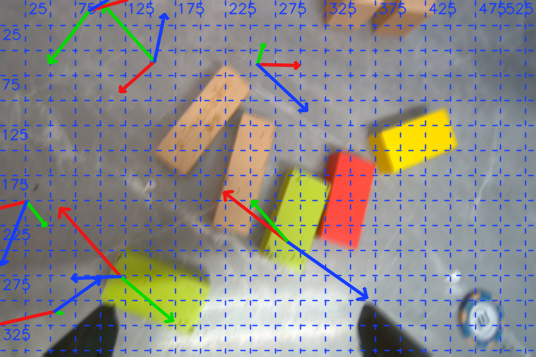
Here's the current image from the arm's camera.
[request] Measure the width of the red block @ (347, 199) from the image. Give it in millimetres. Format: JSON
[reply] {"value_mm": 29}
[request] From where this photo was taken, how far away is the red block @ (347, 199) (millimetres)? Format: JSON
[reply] {"value_mm": 178}
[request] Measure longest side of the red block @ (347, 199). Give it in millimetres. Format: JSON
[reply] {"value_mm": 60}
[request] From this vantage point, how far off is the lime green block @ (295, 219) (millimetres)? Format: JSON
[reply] {"value_mm": 171}
